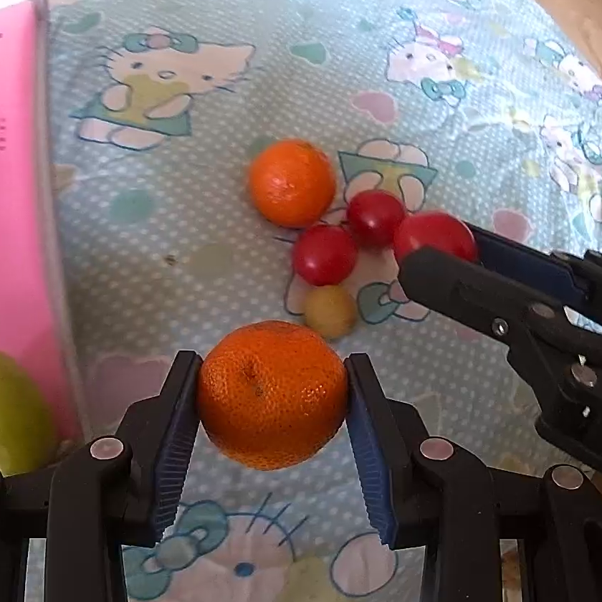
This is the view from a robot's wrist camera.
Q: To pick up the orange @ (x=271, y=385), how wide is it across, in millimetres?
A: 37 mm
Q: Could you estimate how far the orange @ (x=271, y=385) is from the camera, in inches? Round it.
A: 4 in
